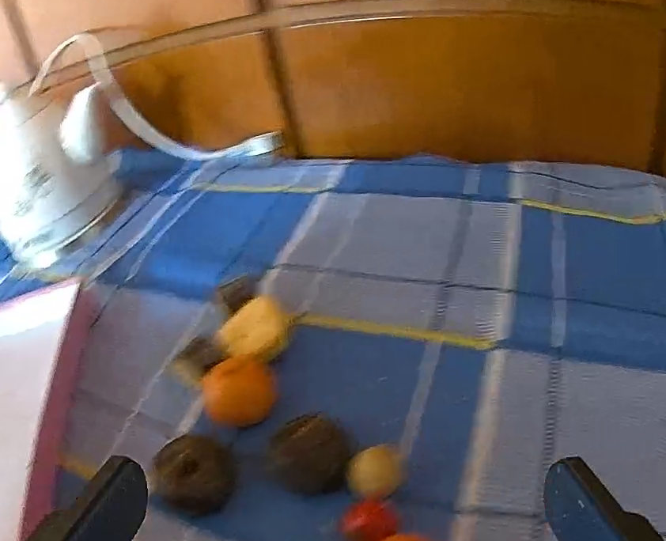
how far away is the surface at column 440, row 491 from the surface at column 242, row 100 Close to 45.2 centimeters.
Compare the depth of the surface at column 271, row 383 and the surface at column 592, row 99. Which is farther? That's the surface at column 592, row 99.
Given 30 centimeters, is the surface at column 609, row 133 nearer the camera than that? True or false? False.
Distance of the surface at column 271, row 383 relative to the surface at column 592, row 99? My estimate is 37.9 centimeters.
Between the surface at column 229, row 246 and the surface at column 242, row 100, which is nearer the lens? Pretty sure it's the surface at column 229, row 246.
i need the depth for the surface at column 440, row 491 Estimated at 21.8 centimeters.
Where along the depth axis is the surface at column 247, row 256, counting from the camera? Looks like 39.5 centimeters.
